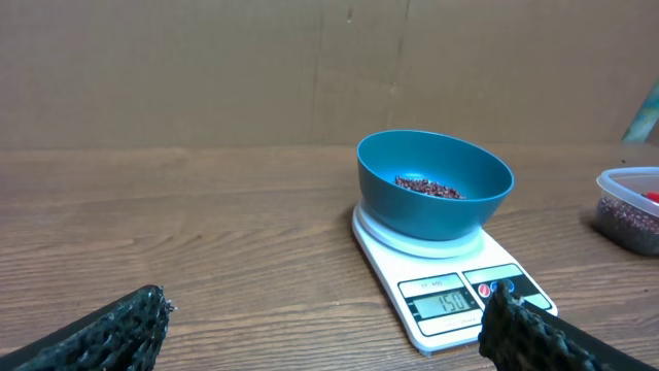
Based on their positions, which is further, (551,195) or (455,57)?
(455,57)

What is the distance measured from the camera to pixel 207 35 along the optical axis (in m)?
0.505

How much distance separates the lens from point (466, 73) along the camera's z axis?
64.4 cm

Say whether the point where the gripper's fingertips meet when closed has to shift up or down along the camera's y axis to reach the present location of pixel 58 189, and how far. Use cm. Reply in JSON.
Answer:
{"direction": "up", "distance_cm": 3.0}

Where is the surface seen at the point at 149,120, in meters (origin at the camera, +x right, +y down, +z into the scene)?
(-0.297, -0.109, 0.546)

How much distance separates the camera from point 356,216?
396 mm

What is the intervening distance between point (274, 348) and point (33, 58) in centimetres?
52.5

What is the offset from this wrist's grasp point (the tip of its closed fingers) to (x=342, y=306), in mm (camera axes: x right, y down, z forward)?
(12, 77, 214)

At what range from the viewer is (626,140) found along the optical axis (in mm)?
846

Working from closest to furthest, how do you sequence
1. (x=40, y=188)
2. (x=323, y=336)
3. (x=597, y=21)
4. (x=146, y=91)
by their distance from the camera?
(x=323, y=336)
(x=40, y=188)
(x=146, y=91)
(x=597, y=21)

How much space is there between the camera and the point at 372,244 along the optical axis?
14.05 inches

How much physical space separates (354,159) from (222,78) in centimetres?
25.7

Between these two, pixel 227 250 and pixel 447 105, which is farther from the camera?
pixel 447 105

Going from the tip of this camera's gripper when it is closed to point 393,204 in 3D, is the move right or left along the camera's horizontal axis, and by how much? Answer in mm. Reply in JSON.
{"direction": "right", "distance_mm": 62}

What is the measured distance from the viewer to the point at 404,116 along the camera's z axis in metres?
0.658

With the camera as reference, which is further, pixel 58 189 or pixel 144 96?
pixel 144 96

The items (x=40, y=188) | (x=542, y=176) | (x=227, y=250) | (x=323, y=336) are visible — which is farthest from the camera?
(x=542, y=176)

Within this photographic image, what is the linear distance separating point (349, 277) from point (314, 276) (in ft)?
0.117

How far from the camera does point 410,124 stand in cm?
67.0

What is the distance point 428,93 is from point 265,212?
40.9 cm

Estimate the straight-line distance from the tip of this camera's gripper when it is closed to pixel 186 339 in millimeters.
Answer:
224

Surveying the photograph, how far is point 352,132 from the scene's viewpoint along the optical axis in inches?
25.52

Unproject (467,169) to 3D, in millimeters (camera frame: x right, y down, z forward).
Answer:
(171, -21, 417)

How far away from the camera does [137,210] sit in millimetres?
405

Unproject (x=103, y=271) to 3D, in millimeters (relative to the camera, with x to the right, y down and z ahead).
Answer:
(-219, 82, 319)

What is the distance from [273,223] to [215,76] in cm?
28.1

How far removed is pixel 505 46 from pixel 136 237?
691mm
